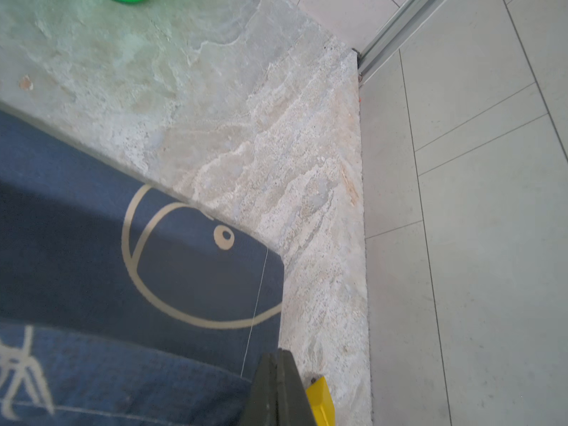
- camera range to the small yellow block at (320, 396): 20 cm.
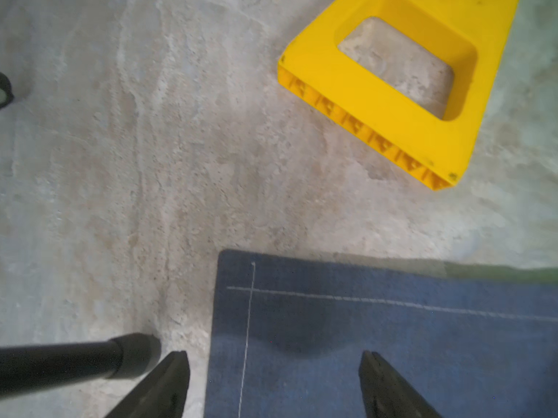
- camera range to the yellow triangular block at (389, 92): 11 cm.
